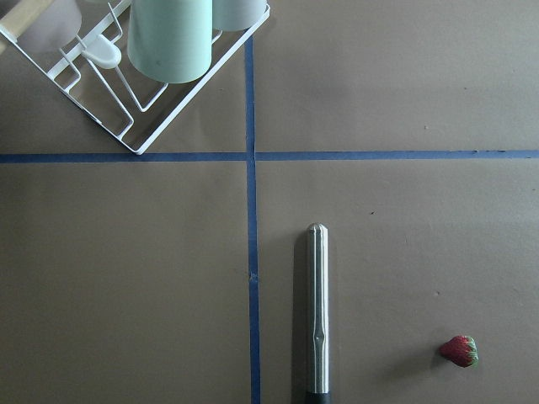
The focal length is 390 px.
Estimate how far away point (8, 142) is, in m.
0.420
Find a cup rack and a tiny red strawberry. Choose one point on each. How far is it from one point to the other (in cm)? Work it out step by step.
Cup rack: pixel (77, 65), depth: about 43.1 cm
Tiny red strawberry: pixel (459, 349), depth: about 40.7 cm
Difference in the image plane: about 51.0 cm
Depth difference = 43.1 - 40.7 = 2.4 cm
Straight-line distance = sqrt(difference in the image plane^2 + depth difference^2) = sqrt(51.0^2 + 2.4^2) = 51.1 cm
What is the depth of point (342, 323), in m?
0.425
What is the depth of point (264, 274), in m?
0.424
